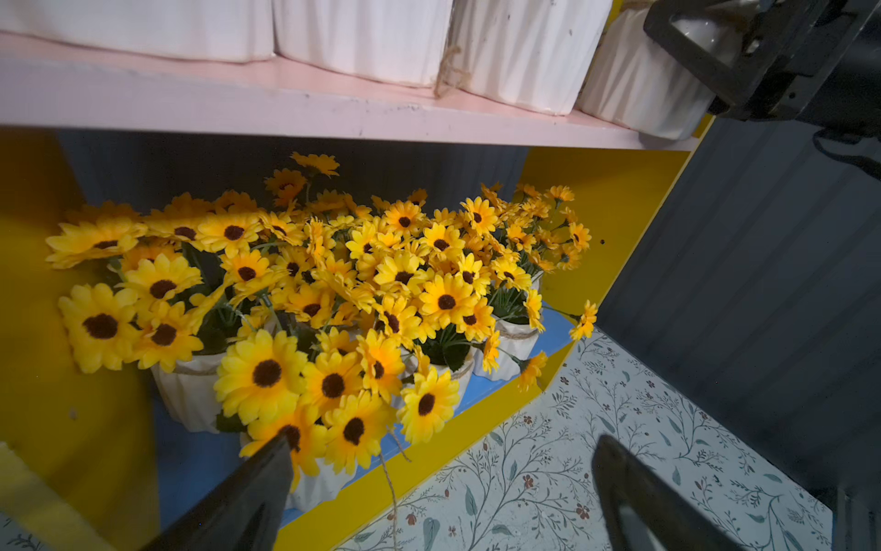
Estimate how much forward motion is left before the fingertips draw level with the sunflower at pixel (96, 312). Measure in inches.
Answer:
Approx. 2.3 in.
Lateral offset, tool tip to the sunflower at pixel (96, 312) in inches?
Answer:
Left: 6.3 in.
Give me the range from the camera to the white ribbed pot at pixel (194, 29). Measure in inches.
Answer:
Approx. 3.3 in.
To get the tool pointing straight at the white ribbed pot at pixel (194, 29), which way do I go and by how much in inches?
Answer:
Left: 2.7 in / up: 4.2 in.
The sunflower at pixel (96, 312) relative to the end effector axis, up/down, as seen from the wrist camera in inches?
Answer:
Up: 0.3 in.
